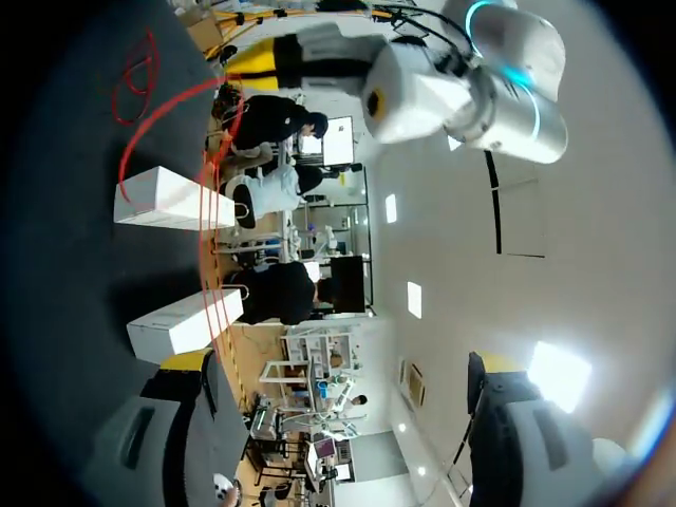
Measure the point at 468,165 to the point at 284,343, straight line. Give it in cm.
466cm

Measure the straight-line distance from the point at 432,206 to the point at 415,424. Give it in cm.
412cm

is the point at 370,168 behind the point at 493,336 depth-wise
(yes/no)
Yes

